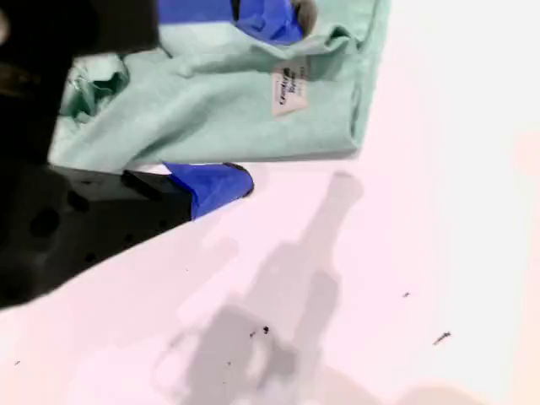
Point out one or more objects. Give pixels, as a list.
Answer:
- small white label (291, 89)

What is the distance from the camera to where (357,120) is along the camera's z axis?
15.6 centimetres
